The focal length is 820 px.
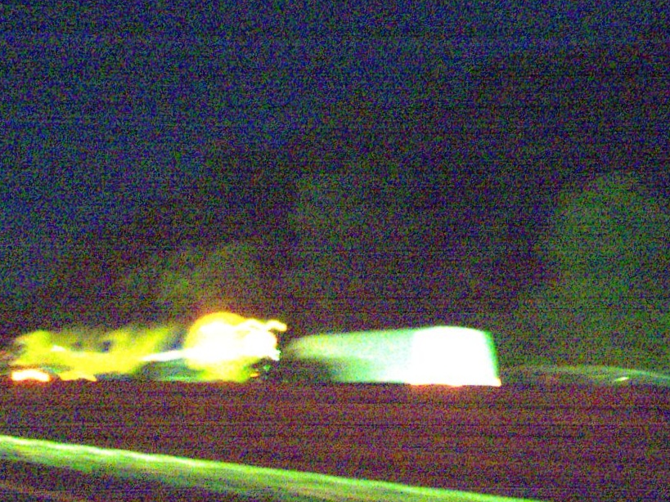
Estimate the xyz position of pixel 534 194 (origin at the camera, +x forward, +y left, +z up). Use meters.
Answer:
(66.68, -16.47, 4.50)

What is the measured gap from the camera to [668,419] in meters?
4.65

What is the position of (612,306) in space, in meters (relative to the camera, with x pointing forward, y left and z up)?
(32.03, -11.17, -2.13)

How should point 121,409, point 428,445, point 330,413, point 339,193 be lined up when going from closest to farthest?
point 428,445, point 330,413, point 121,409, point 339,193

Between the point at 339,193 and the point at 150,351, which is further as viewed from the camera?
the point at 339,193

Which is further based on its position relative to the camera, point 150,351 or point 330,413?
point 150,351

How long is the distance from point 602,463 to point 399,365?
1652 centimetres

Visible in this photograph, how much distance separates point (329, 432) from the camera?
6.62 meters

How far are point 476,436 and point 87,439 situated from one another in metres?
5.56

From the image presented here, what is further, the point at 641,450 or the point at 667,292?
the point at 667,292

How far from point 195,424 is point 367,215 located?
61.9 m

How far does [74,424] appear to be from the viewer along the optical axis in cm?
968

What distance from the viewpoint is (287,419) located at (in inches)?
281

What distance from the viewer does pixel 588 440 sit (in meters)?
5.05

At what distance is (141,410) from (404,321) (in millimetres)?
64788

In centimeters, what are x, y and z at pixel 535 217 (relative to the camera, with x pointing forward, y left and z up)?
(6792, -1685, 280)

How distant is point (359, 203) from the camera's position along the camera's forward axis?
238ft

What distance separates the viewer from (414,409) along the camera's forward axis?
6.02 metres

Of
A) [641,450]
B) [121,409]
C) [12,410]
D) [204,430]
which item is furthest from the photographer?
[12,410]

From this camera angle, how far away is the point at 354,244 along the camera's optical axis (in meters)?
72.0

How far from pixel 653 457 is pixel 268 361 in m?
9.59

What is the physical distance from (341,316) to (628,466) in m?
67.6

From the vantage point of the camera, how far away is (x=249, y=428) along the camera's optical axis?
24.0 feet
